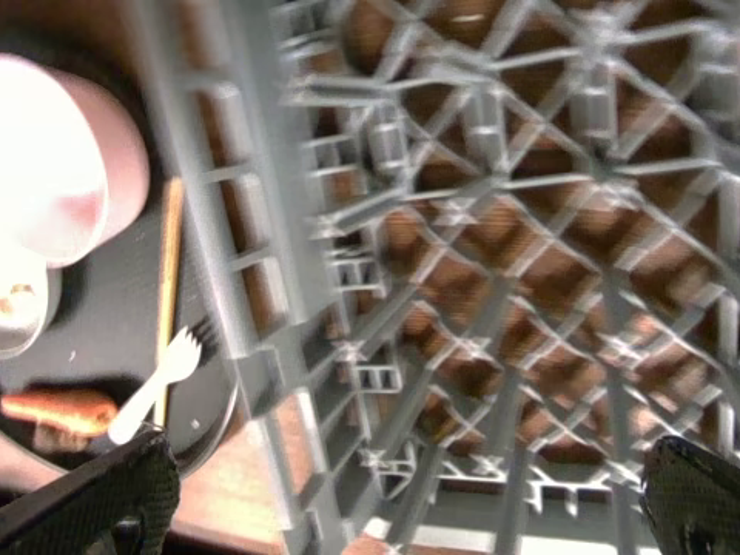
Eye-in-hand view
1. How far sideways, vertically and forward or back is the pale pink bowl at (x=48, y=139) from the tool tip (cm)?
24.9 centimetres to the left, 1.6 centimetres up and 27.1 centimetres forward in the hand's frame.
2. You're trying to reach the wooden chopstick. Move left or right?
From what I can see, left.
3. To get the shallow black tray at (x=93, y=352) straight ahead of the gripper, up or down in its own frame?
In the end effector's frame, pointing straight at the shallow black tray at (x=93, y=352) requires the gripper to move down.
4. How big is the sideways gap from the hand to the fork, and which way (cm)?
Around 16.9 centimetres to the left.
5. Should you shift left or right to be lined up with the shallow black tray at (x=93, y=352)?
That's left.
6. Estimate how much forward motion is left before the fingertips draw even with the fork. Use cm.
It's 23.1 centimetres.
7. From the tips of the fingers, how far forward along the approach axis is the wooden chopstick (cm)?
Around 24.1 centimetres to go.
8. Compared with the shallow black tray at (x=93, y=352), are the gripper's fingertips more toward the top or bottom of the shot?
The gripper's fingertips are closer to the bottom edge than the shallow black tray at (x=93, y=352).
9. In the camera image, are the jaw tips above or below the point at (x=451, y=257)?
The jaw tips appear below the point at (x=451, y=257) in the camera image.
